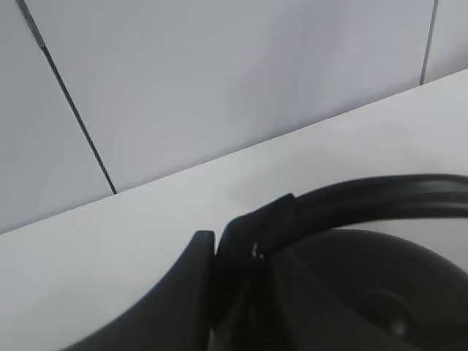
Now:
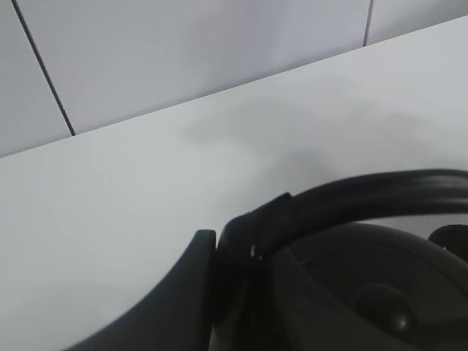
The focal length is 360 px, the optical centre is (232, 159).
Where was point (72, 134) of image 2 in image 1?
[114, 192]
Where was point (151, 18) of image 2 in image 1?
[194, 75]
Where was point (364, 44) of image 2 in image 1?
[421, 83]
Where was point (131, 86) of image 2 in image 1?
[174, 142]
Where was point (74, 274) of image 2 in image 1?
out of view
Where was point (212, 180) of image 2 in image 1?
hidden
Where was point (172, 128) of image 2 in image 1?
[216, 185]
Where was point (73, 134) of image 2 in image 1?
[115, 192]
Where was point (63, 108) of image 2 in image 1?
[106, 168]
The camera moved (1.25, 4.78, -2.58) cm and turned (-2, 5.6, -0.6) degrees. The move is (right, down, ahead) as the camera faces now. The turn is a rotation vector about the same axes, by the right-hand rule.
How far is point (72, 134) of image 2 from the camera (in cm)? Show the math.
Same point in image 1: (114, 192)
Lens distortion: small
Corrected for the turn = (114, 192) rotated by (2, -5.6, 0.6) degrees = (74, 179)
Shift in y = 179 − 134 = 45 px
Pixels from centre = 179 − 159 = 20 px
Depth = (focal length × move down − pixels from centre × move ahead) ÷ shift = (360 × 4.78 − 20 × (-2.58)) ÷ 45 = (1720.8 − (-51.6)) ÷ 45 = 1772.4 ÷ 45 = 39.4 cm
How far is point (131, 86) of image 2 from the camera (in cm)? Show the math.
Same point in image 1: (174, 142)
Lens distortion: small
Corrected for the turn = (174, 142) rotated by (2, -5.6, 0.6) degrees = (137, 128)
Shift in y = 128 − 86 = 42 px
Pixels from centre = 128 − 159 = -31 px
Depth = (focal length × move down − pixels from centre × move ahead) ÷ shift = (360 × 4.78 − (-31) × (-2.58)) ÷ 42 = (1720.8 − 79.98) ÷ 42 = 1640.82 ÷ 42 = 39.1 cm
